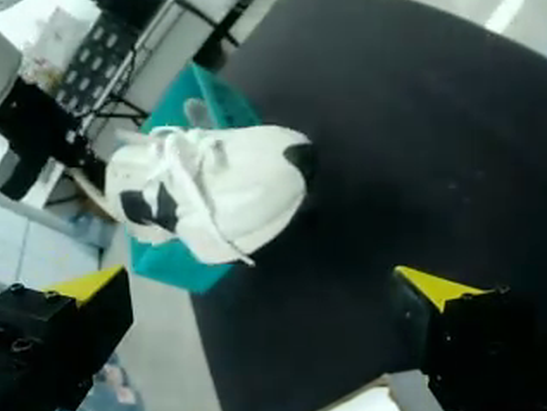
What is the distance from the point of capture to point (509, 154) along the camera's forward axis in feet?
1.197

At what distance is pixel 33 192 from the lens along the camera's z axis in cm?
306.5

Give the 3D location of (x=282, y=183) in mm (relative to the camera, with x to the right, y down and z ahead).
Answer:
(6, -15, 249)

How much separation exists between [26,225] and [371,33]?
3.353 metres

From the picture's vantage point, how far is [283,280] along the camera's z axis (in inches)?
22.14

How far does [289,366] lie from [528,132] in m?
0.442

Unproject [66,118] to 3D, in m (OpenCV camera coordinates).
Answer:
(-0.218, -0.083, 0.331)

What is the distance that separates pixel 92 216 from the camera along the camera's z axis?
3.166 m

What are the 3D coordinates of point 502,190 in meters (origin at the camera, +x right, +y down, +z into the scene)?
(0.264, -0.005, 0.361)

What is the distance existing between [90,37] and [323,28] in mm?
2402

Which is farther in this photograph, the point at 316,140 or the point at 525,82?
the point at 316,140

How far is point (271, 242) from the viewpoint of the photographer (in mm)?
613

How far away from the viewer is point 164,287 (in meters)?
2.294

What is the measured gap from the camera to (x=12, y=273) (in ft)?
7.853

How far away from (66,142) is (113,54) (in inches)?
105.18

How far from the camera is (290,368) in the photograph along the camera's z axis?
49.1 cm

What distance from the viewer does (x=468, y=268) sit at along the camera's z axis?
36.6cm

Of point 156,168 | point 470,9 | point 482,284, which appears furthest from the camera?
point 470,9

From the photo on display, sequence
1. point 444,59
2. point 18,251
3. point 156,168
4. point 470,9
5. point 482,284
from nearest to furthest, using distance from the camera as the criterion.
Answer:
point 156,168 → point 482,284 → point 444,59 → point 470,9 → point 18,251

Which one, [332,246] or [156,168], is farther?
[332,246]

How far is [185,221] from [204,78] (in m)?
0.509

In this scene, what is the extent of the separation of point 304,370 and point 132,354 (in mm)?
2243

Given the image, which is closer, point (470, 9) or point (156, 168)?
point (156, 168)
